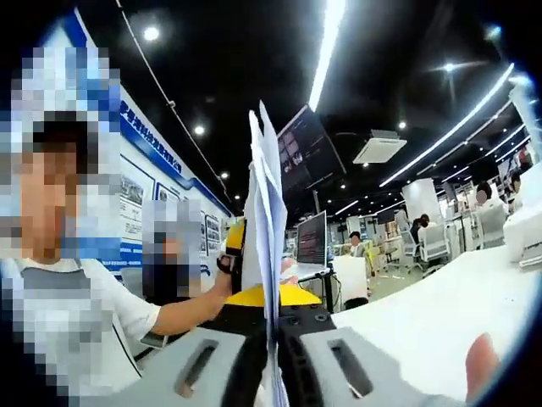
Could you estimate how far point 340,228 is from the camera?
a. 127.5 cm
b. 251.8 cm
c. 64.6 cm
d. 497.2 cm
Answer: d
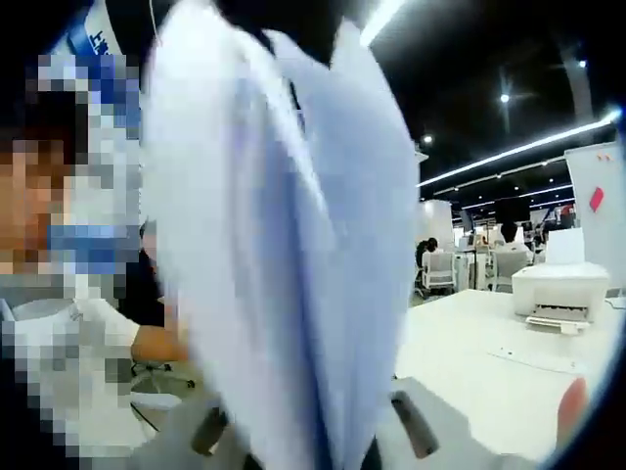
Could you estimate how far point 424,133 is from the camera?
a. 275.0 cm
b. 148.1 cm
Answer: a
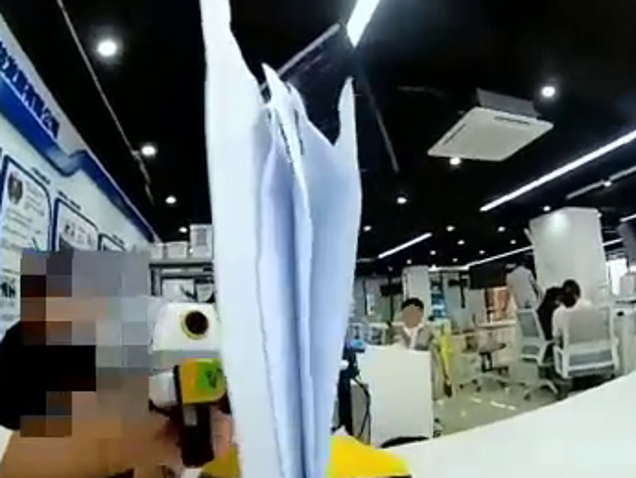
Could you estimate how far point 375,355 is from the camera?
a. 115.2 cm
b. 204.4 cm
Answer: b
